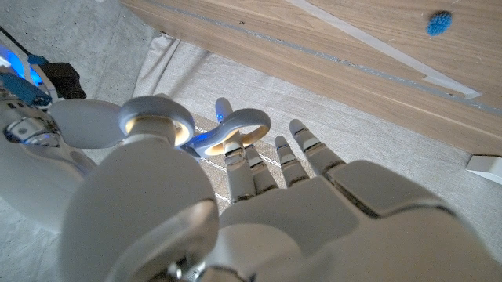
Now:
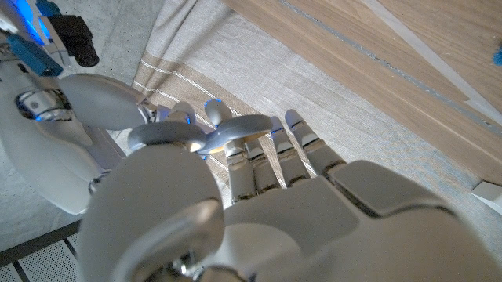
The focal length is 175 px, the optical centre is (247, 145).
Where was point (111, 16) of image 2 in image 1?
[97, 75]
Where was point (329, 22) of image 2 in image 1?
[290, 39]
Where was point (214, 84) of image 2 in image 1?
[200, 118]
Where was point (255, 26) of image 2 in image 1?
[230, 60]
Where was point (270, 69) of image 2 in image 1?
[250, 94]
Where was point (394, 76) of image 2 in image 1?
[359, 72]
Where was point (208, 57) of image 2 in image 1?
[191, 95]
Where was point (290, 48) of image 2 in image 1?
[265, 73]
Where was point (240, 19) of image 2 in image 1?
[216, 57]
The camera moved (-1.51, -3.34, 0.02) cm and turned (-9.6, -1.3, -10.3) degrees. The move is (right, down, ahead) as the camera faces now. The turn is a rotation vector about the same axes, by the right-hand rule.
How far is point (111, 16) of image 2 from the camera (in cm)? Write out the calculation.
In image 1: (97, 75)
Lens distortion: small, but non-square pixels can throw off triangulation
Estimated depth ≈ 70.3 cm
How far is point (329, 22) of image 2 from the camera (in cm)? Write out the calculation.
In image 1: (290, 39)
Lens distortion: small, but non-square pixels can throw off triangulation
Estimated depth ≈ 34.3 cm
